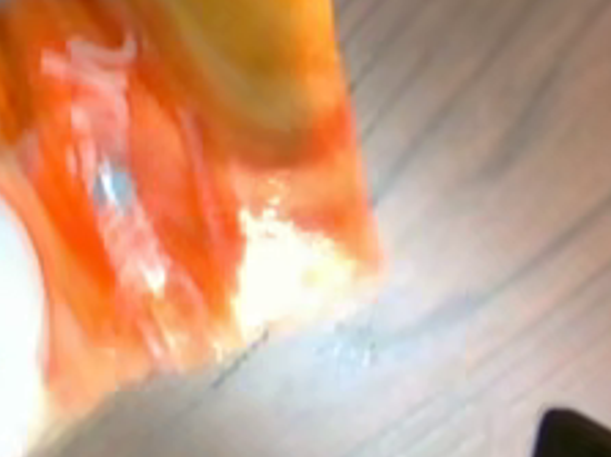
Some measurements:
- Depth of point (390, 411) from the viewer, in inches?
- ~9.0 in
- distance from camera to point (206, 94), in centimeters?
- ~9.6 cm
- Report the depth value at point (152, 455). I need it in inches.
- ~7.5 in
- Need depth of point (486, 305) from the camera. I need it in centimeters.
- ~22.0 cm
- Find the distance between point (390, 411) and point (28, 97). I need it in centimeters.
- ~16.2 cm
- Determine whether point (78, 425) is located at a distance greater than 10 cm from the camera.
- yes
